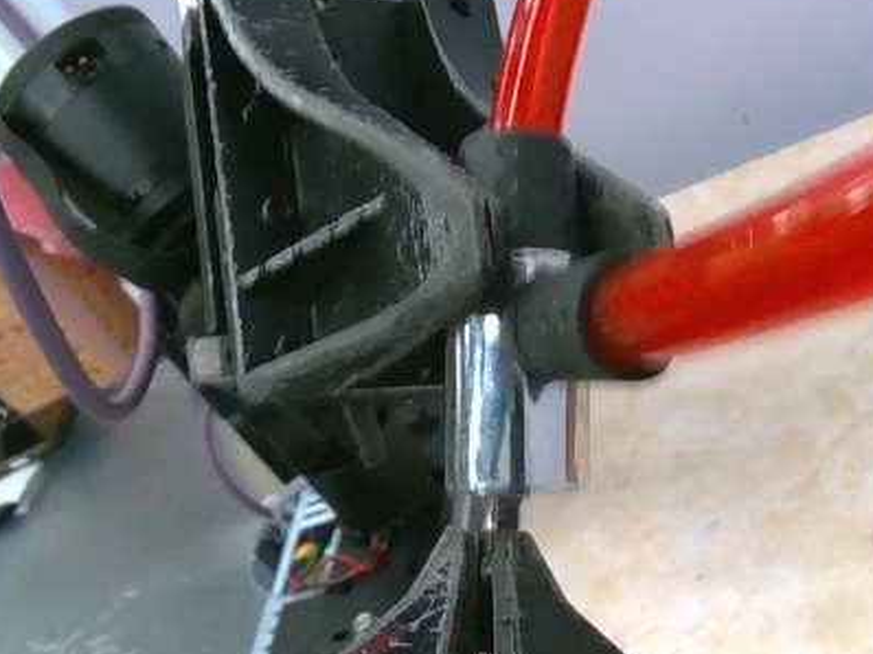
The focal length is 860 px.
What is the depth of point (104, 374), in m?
0.794
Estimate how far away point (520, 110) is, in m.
0.140
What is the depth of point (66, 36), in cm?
25.3
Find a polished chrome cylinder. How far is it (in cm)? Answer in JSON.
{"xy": [514, 433], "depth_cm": 13.4}
